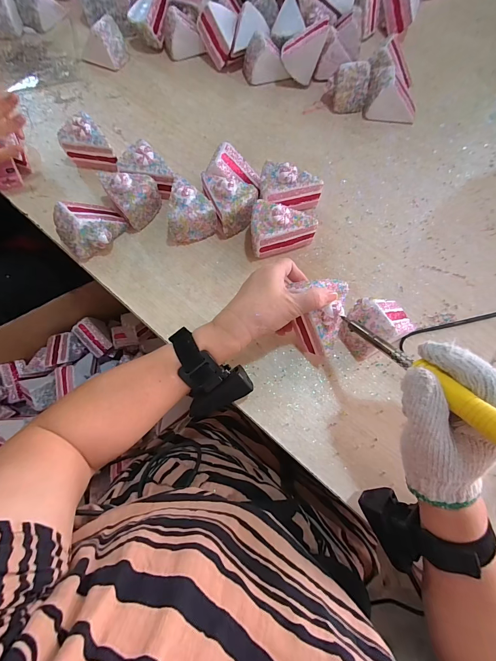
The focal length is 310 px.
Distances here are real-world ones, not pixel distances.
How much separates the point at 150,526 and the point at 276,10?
2.677 feet

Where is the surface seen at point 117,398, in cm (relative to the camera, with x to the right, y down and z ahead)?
(-11.9, 6.1, 28.1)

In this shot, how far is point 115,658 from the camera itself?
0.135 meters

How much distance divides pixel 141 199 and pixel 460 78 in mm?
633

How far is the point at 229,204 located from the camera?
418mm

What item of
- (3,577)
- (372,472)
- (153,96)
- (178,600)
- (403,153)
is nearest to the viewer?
(3,577)

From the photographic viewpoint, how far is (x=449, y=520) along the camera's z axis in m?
0.253

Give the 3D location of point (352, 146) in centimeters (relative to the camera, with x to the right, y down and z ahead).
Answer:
(17.6, -31.1, 52.4)

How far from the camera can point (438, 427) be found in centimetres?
22.5

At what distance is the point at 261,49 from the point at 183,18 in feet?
0.542

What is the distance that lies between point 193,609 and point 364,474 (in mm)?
241

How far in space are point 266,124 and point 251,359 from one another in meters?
0.429

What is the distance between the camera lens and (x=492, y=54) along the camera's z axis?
599 mm

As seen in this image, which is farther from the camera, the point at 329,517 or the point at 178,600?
the point at 329,517

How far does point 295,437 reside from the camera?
0.362 metres

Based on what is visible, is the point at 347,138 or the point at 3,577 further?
the point at 347,138

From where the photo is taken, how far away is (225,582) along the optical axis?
0.196m

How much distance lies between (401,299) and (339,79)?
392 millimetres

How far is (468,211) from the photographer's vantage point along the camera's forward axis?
47.6cm

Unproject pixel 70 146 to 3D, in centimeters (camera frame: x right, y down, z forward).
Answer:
(-27.3, -28.2, 47.7)

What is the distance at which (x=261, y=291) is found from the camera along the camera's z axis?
0.320 m

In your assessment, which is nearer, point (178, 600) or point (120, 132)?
point (178, 600)

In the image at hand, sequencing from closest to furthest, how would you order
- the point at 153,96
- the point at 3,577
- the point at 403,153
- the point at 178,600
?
the point at 3,577, the point at 178,600, the point at 403,153, the point at 153,96
